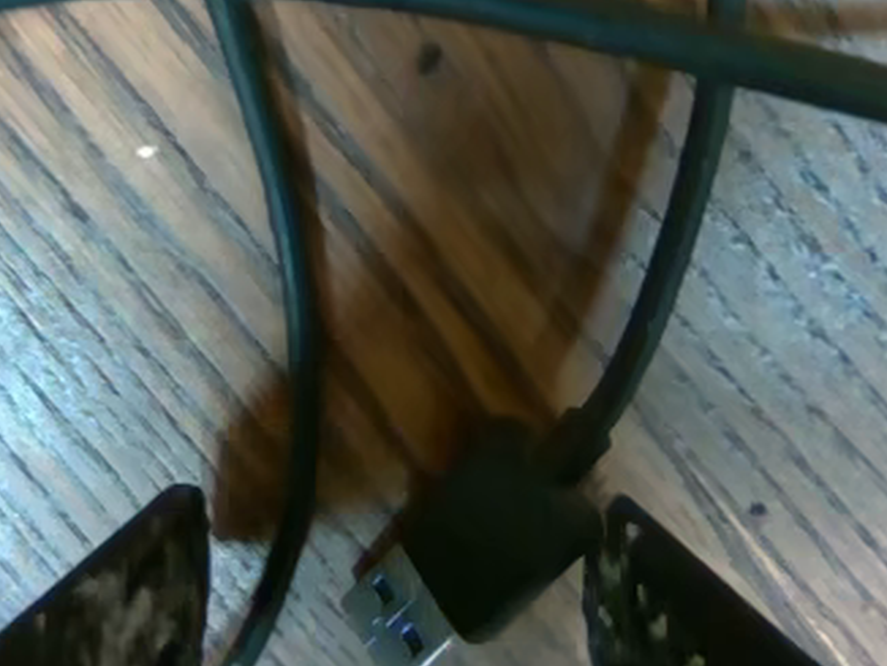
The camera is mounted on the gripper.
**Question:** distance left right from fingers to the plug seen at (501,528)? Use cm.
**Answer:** 1.1 centimeters to the right

